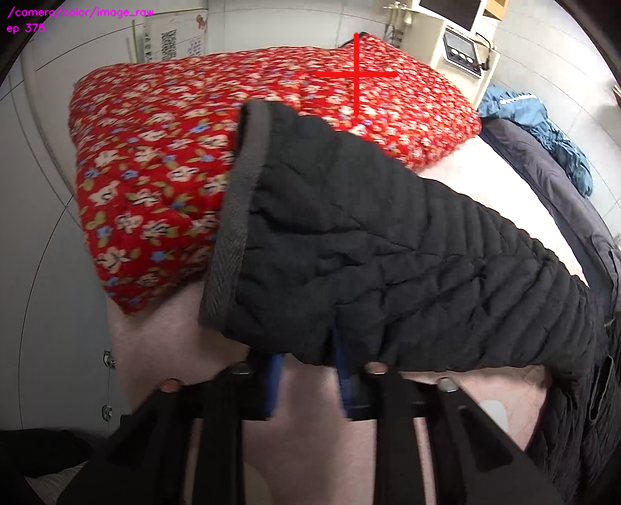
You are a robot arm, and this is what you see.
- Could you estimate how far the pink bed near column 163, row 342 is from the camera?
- 12.7 centimeters
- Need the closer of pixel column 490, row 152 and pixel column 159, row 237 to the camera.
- Pixel column 159, row 237
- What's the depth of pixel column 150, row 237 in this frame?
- 9.6 centimeters
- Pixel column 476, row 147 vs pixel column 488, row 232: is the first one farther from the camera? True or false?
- True
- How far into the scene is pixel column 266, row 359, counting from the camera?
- 8.8 centimeters
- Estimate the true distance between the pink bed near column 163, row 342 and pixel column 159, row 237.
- 7.3 centimeters
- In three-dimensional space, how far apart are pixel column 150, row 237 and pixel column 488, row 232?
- 22.4 centimeters
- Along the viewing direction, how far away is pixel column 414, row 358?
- 11.8 centimeters
